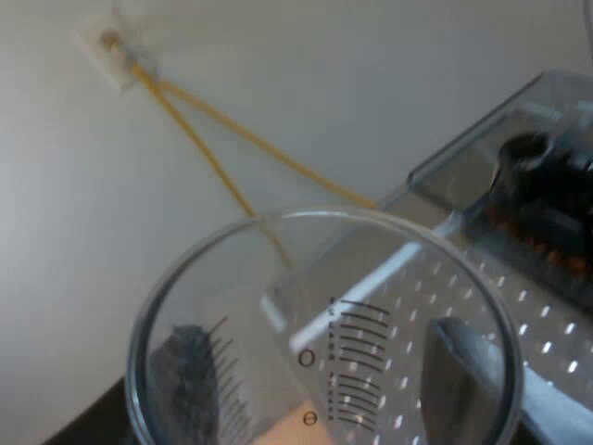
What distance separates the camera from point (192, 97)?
100.9 cm

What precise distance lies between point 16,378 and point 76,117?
20.02 inches

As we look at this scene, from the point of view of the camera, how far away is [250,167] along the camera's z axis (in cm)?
108.5

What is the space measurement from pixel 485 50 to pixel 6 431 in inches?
46.22

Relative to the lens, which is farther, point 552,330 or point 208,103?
point 208,103

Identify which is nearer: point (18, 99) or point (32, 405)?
point (18, 99)

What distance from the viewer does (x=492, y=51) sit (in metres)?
1.062

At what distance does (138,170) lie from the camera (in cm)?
102.6

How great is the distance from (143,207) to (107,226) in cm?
7.3

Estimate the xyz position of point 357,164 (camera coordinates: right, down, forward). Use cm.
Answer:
(10.2, -13.9, 107.8)

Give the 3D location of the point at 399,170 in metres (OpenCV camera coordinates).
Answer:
(0.187, -0.130, 1.099)

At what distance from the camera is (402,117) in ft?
3.484

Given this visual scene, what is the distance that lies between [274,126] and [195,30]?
0.738ft

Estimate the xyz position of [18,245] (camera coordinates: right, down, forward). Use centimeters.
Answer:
(-49.7, 1.5, 98.5)

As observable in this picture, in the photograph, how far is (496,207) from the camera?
0.367 meters

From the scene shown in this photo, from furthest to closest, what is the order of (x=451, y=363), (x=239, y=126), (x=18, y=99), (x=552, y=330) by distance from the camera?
(x=239, y=126) → (x=18, y=99) → (x=552, y=330) → (x=451, y=363)

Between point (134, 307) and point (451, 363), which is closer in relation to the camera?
point (451, 363)

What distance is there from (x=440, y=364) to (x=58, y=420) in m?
1.199

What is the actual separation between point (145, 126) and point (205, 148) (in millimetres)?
112

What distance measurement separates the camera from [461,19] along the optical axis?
1012mm

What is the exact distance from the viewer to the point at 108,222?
103.9 cm

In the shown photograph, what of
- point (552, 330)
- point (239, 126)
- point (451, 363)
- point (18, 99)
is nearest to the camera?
point (451, 363)

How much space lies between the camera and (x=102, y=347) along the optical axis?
112.7 centimetres
